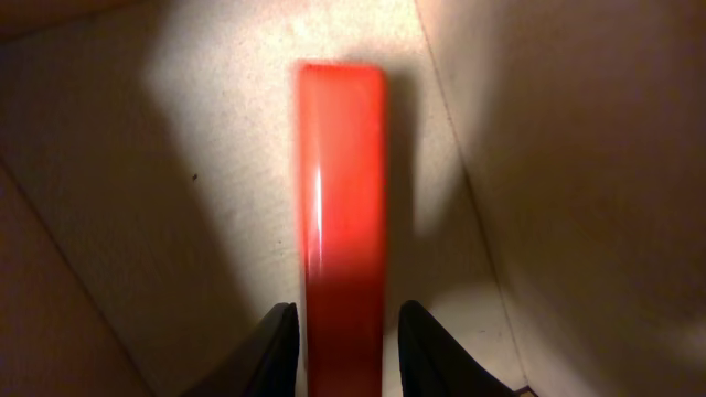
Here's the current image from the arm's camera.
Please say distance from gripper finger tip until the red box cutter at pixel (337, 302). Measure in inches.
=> 0.4
